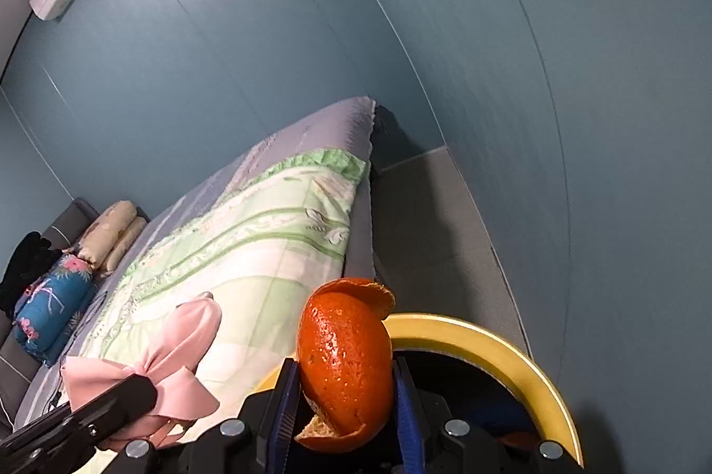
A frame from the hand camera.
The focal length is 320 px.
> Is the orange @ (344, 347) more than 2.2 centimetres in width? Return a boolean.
true
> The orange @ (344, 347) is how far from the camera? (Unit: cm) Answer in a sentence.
The orange @ (344, 347) sits 10.7 centimetres from the camera.
